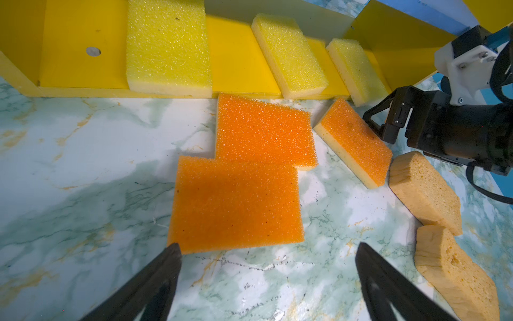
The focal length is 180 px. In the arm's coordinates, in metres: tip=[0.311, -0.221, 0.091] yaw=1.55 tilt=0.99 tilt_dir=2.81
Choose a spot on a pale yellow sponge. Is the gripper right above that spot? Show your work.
Pale yellow sponge: pixel (168, 52)
Spot straight below the gripper: (232, 249)
Gap right in the picture ≈ -0.078 m
Gap up in the picture ≈ 0.153 m
Picture right, in the arm's axes = (cos(yaw), sin(yaw)) = (cos(1.55), sin(1.55)) = (0.021, 1.000)
Picture up, in the arm's axes = (-sin(yaw), cos(yaw)) = (-1.000, 0.021)
Move = gap right × picture right + gap up × picture up = -0.078 × (0.021, 1.000) + 0.153 × (-1.000, 0.021) = (-0.155, -0.075) m
Goal = tip + move = (0.311, -0.221) + (-0.155, -0.075) = (0.156, -0.296) m
Distance to move = √((-0.155)² + (-0.075)²) = 0.172 m
Lined up (within 0.02 m)? 0.172 ≥ 0.02, so no
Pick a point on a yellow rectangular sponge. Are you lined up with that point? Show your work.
Yellow rectangular sponge: pixel (457, 276)
Spot straight below the gripper: (232, 249)
Gap right in the picture ≈ 0.283 m
Gap up in the picture ≈ -0.033 m
Picture right, in the arm's axes = (cos(yaw), sin(yaw)) = (cos(1.55), sin(1.55)) = (0.021, 1.000)
Picture up, in the arm's axes = (-sin(yaw), cos(yaw)) = (-1.000, 0.021)
Move = gap right × picture right + gap up × picture up = 0.283 × (0.021, 1.000) + (-0.033) × (-1.000, 0.021) = (0.039, 0.282) m
Goal = tip + move = (0.311, -0.221) + (0.039, 0.282) = (0.350, 0.061) m
Distance to move = √(0.039² + 0.282²) = 0.285 m
Lined up (within 0.02 m)? 0.285 ≥ 0.02, so no
